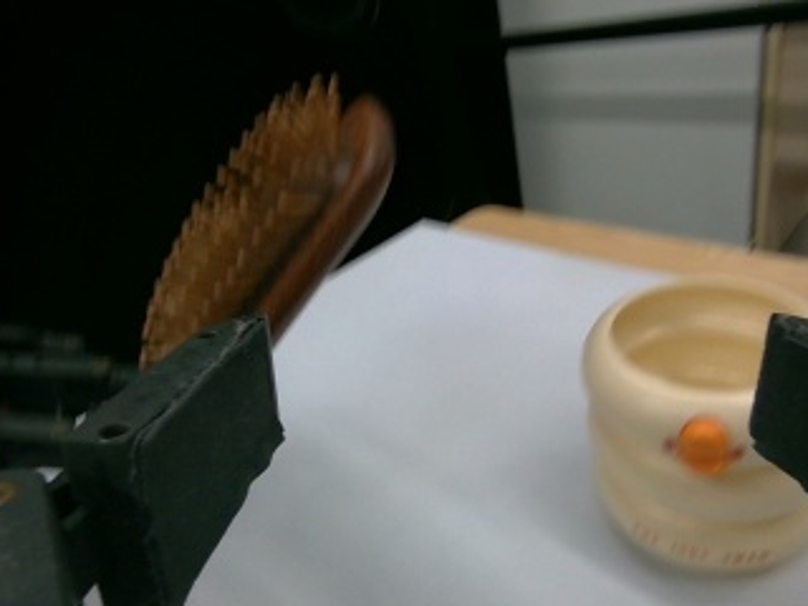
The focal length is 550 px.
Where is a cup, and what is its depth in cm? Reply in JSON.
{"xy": [693, 427], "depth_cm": 19.1}
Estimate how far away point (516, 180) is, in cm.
158.0
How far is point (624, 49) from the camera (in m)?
1.409
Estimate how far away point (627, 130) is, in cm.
150.9
